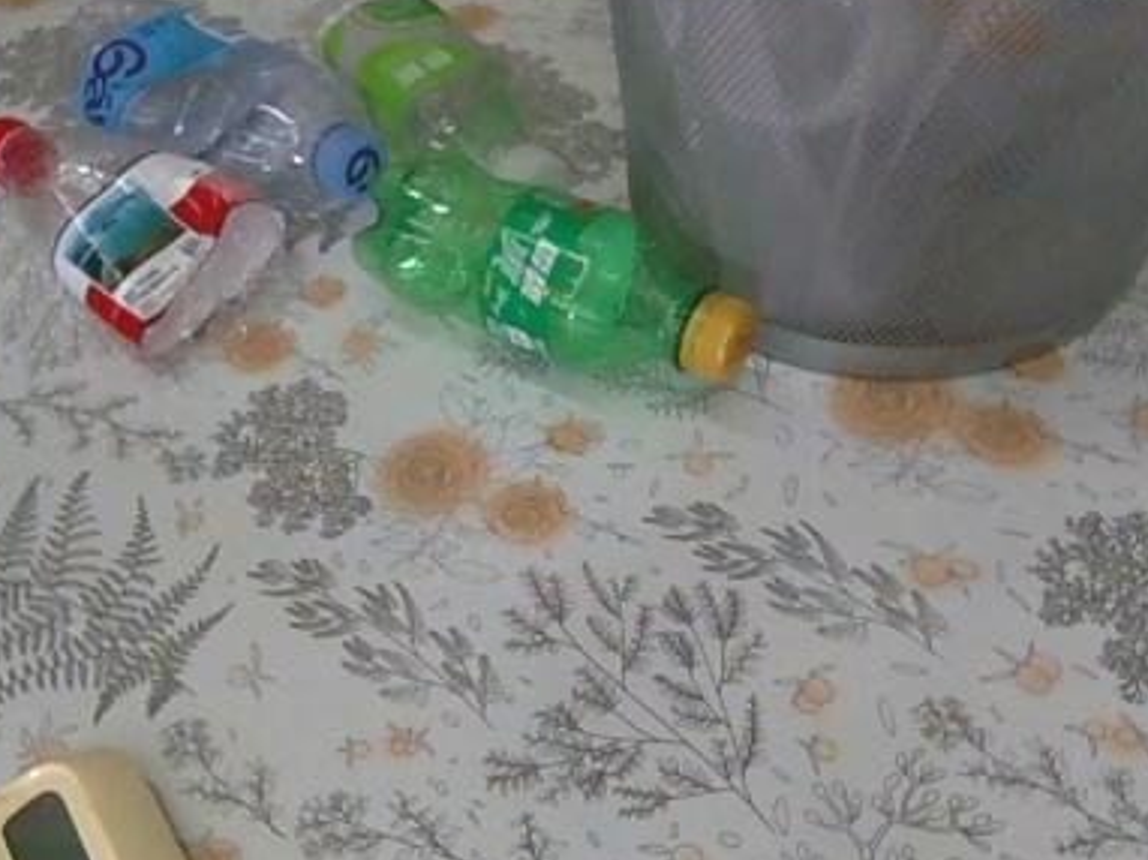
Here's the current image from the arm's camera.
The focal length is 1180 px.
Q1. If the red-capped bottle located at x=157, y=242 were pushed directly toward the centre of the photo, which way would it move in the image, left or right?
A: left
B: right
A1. B: right

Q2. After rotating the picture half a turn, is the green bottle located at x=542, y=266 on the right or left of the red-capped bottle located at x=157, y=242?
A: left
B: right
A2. A: left

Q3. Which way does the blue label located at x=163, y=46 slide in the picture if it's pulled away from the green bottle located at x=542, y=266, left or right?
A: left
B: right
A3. A: left

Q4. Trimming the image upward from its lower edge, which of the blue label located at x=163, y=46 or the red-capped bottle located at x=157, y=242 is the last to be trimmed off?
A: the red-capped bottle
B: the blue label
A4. B: the blue label

